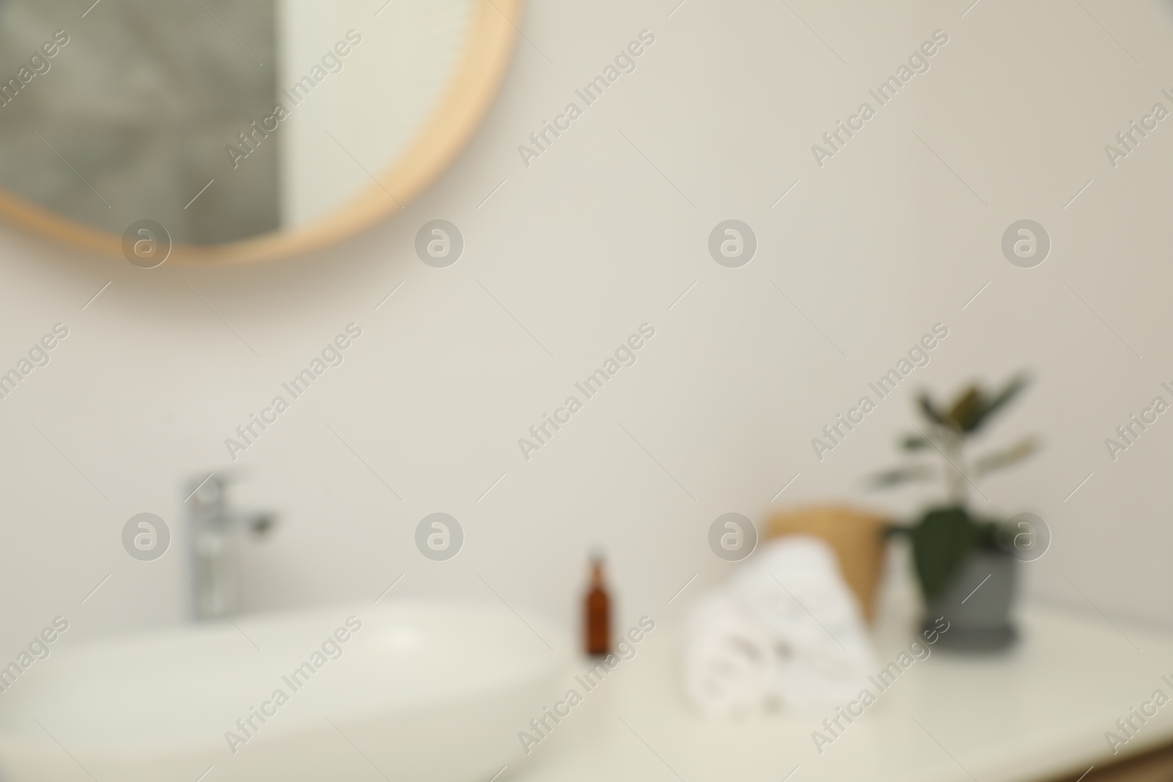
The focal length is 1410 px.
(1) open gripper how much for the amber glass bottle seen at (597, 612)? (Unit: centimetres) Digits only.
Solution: 3.0
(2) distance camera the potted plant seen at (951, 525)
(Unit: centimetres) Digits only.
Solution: 161.7
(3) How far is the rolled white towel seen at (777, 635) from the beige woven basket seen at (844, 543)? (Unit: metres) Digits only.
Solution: 0.245
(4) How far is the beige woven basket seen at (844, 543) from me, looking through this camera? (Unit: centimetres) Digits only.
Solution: 169.1
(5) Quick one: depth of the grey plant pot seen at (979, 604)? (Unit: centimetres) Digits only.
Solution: 162.6
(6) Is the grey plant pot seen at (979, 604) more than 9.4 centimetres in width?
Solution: Yes
